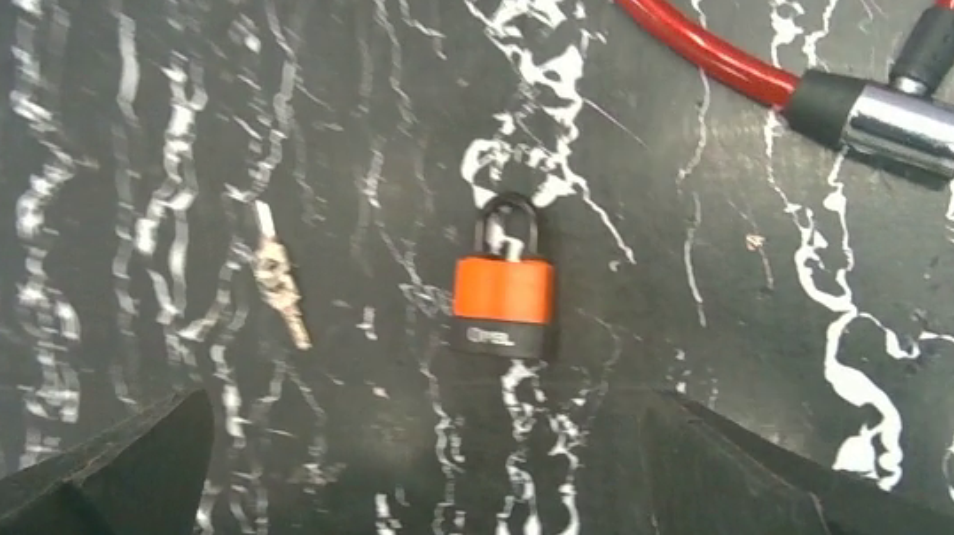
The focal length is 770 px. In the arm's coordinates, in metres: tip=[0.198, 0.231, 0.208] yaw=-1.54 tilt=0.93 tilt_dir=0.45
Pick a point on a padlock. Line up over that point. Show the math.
Padlock: pixel (504, 282)
Where the gripper would land: (650, 333)
Gap right in the picture ≈ -0.056 m
Gap up in the picture ≈ 0.021 m
Picture right, in the arm's axes = (cos(yaw), sin(yaw)) = (cos(-1.54), sin(-1.54)) = (0.031, -1.000)
Picture up, in the arm's axes = (-sin(yaw), cos(yaw)) = (1.000, 0.031)
Move = gap right · picture right + gap up · picture up = -0.056 · (0.031, -1.000) + 0.021 · (1.000, 0.031) = (0.019, 0.057) m
Goal = tip + move = (0.198, 0.231) + (0.019, 0.057) = (0.217, 0.288) m
Distance to move = √(0.019² + 0.057²) = 0.060 m
Lined up before moving (within 0.02 m)? 0.060 ≥ 0.02, so no
